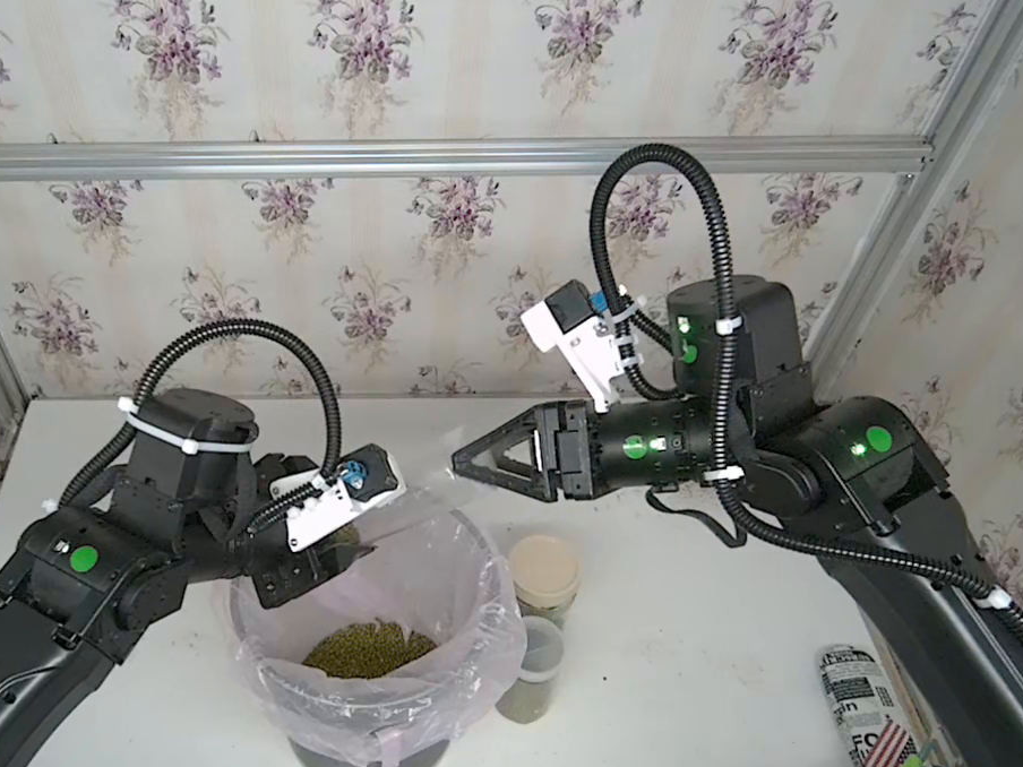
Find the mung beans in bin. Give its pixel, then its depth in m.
(363, 651), 0.933 m
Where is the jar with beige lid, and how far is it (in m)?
(547, 582), 0.856 m
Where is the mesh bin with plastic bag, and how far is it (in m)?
(371, 677), 0.661 m
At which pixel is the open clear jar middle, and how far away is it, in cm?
(529, 700), 92.1 cm
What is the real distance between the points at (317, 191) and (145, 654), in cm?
72.3
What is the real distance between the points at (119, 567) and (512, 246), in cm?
79.9
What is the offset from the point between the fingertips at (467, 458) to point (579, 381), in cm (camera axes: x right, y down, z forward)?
6.9, -5.0, -6.2
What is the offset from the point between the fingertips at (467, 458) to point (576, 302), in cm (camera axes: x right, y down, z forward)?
6.8, -10.5, -5.5
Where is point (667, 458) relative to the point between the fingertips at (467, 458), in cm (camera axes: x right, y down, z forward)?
12.3, 0.2, -7.6
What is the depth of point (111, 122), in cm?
95.6
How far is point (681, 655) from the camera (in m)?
0.971
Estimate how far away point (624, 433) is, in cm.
53.9
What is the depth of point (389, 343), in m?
1.207
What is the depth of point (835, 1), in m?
0.875
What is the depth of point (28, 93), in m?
0.924
